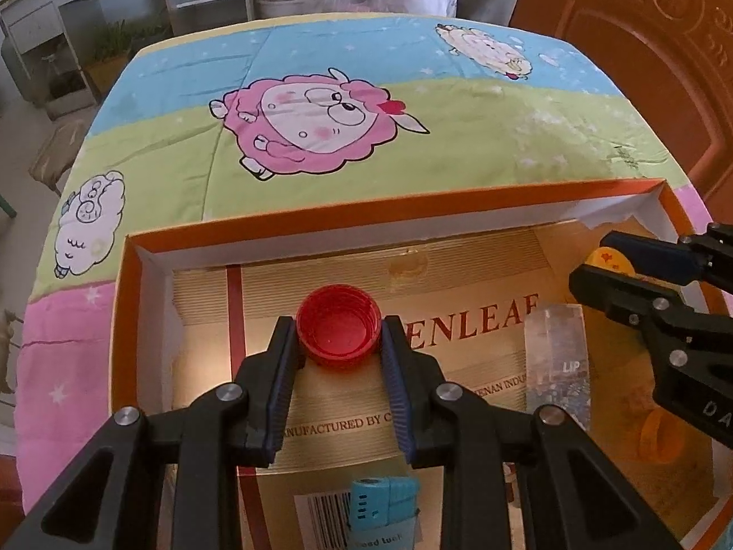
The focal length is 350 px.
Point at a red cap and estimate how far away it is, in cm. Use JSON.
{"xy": [337, 330], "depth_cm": 12.4}
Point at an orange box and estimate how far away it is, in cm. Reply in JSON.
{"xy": [130, 322], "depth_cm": 10.6}
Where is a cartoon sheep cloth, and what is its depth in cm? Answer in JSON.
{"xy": [320, 125], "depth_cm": 20.0}
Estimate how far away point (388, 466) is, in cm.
10.1
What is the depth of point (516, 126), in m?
0.209
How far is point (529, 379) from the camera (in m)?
0.109
